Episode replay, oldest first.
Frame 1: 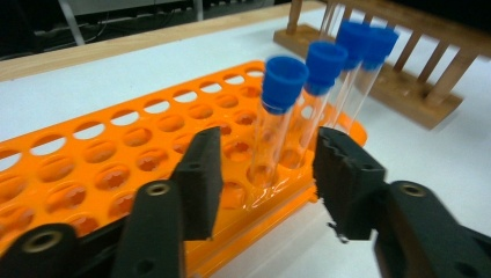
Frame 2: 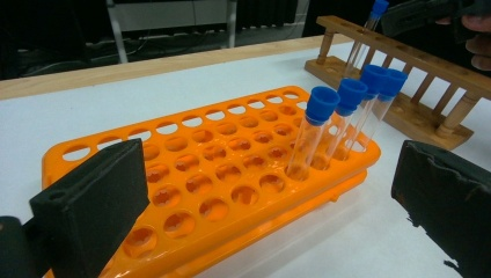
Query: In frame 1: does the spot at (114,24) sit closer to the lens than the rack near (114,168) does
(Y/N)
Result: N
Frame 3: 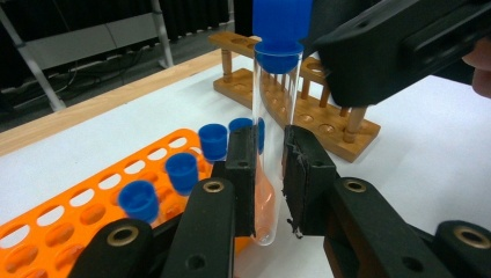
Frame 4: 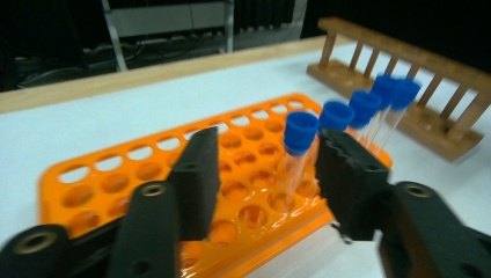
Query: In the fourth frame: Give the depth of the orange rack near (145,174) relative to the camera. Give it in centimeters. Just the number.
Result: 18.1
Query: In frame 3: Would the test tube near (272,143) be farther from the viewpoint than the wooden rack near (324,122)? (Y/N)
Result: N
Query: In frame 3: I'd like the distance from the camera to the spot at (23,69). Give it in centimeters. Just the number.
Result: 163.4
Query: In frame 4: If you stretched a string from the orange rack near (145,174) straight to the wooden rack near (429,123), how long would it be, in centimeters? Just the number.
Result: 32.9
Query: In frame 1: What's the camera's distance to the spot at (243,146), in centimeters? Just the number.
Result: 15.9
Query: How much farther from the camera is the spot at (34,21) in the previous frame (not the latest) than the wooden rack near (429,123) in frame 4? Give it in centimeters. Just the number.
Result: 111.1
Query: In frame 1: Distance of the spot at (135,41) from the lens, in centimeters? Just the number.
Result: 39.7
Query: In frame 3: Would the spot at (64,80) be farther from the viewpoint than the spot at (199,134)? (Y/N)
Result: Y
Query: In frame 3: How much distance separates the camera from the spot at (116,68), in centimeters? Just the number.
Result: 190.0
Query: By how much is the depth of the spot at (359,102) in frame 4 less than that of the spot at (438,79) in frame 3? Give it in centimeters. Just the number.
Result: 28.0
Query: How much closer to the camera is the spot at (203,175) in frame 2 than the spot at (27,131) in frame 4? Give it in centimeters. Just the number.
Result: 9.5
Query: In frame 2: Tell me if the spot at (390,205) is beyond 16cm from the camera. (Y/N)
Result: Y
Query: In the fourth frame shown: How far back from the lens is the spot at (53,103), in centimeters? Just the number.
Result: 34.5
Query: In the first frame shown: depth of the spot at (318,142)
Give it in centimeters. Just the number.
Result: 9.6
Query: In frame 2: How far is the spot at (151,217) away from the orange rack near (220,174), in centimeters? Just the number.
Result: 5.5
